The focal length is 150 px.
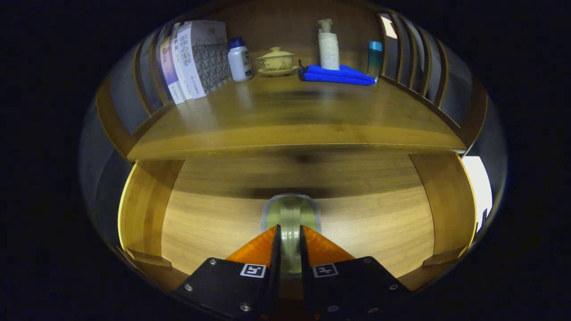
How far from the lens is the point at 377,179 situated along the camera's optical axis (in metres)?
0.204

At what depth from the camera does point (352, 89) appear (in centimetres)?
19.1

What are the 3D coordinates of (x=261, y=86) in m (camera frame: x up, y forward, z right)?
(0.157, 0.212, -0.048)

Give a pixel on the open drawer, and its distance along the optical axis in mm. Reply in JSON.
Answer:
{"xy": [370, 223], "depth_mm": 162}

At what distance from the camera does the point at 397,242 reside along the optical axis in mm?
135

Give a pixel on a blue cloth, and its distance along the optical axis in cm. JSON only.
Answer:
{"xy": [337, 75], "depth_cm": 20.5}

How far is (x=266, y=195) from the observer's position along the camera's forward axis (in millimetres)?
201

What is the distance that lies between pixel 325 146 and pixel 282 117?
0.058 m

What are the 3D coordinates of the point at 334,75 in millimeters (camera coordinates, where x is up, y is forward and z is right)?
(188, 206, 82)

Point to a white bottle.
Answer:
(239, 60)

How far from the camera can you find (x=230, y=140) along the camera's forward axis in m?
0.118

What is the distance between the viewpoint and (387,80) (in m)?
0.258

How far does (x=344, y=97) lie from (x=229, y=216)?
0.811ft

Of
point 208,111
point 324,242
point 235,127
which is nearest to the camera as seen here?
point 324,242

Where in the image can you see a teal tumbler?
(374, 55)

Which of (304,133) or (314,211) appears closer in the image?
(304,133)

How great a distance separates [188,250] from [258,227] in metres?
0.133

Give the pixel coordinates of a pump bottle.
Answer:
(328, 44)

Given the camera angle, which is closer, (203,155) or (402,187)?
(203,155)

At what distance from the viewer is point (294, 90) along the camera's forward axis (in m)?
0.187

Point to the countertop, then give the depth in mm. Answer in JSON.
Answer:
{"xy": [294, 120], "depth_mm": 131}

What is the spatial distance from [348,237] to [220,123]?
0.217 m

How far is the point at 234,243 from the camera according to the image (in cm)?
15.9
